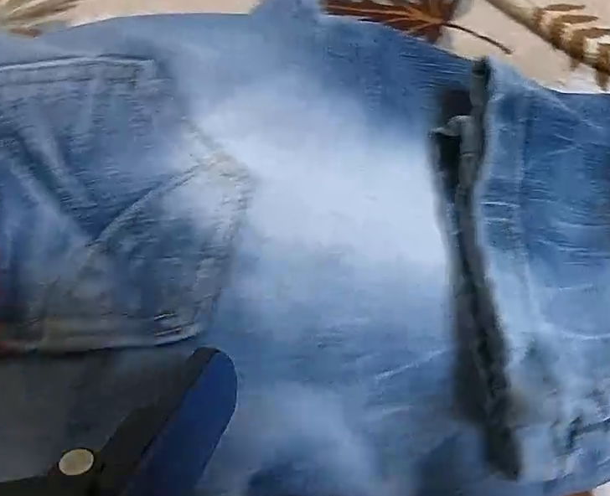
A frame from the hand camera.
how far away is the faded blue denim pants at 249,251 from the camera in this shot
(in cm)
=> About 17.2 cm
What's the camera's distance to the point at 584,361 (cm)?
=> About 15.0 cm
how far away is the faded blue denim pants at 249,251 from the point at 232,272
(in cm)
=> About 1.0 cm
The point at 609,300 is how far from the camera (cm)?
=> About 16.7 cm
What depth would a depth sensor at the camera report for the point at 232,272 (cm)?
=> About 16.7 cm
If I'm looking through this camera, how far away is the point at 459,119 (cm)?
=> About 21.3 cm
